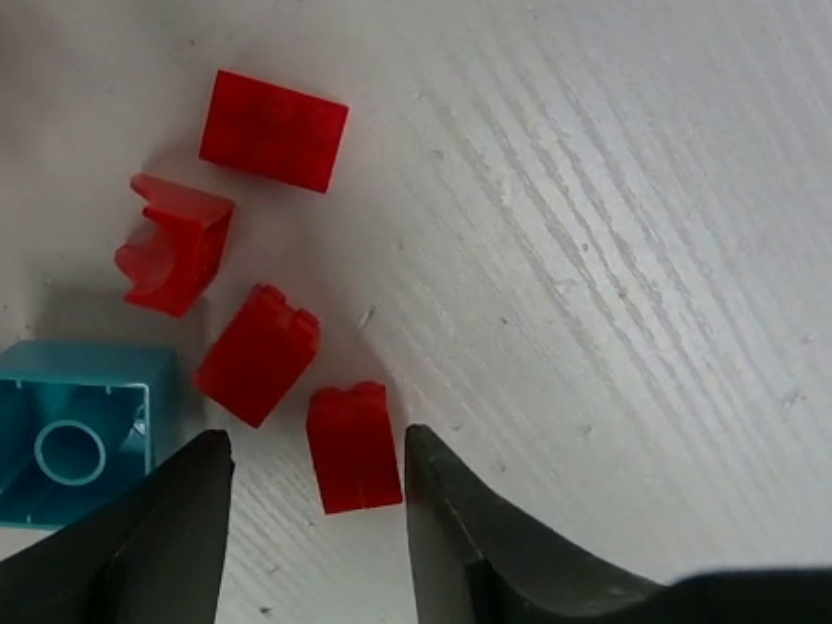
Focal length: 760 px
If one person said the small red brick near (353, 447) is left of the teal brick near (73, 437) and another said the teal brick near (73, 437) is left of the small red brick near (353, 447), which claim would be right, the first claim or the second claim? the second claim
If the camera image is displayed rotated a half-turn, which side, right or left, would the small red brick near (353, 447) be on relative to the teal brick near (73, 437)? left
